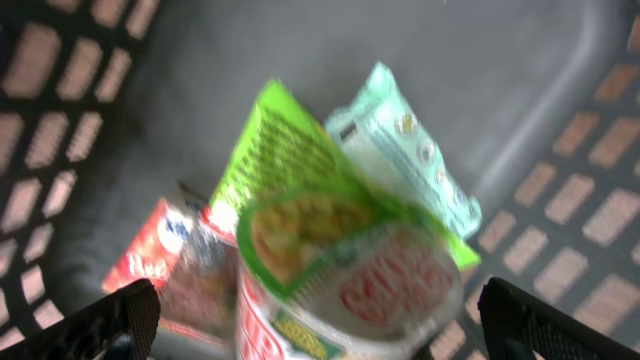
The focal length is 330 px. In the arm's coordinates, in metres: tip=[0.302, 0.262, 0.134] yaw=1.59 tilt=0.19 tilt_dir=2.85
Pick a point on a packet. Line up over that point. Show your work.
Packet: pixel (381, 136)
Going straight down, the gripper lands at: (309, 184)
Gap right in the image ≈ 0.038 m
Gap up in the image ≈ 0.035 m
Image right, in the arm's axes = (cos(yaw), sin(yaw)) = (cos(1.59), sin(1.59)) = (-0.019, 1.000)
Image up, in the arm's axes = (-sin(yaw), cos(yaw)) = (-1.000, -0.019)
Move = gap right × image right + gap up × image up = 0.038 × (-0.019, 1.000) + 0.035 × (-1.000, -0.019) = (-0.036, 0.037) m
Target = tip + move = (0.302, 0.262) + (-0.036, 0.037) = (0.266, 0.299) m
Length of the move = √((-0.036)² + 0.037²) = 0.052 m
Lined up to begin with (within 0.02 m)? 0.052 ≥ 0.02, so no
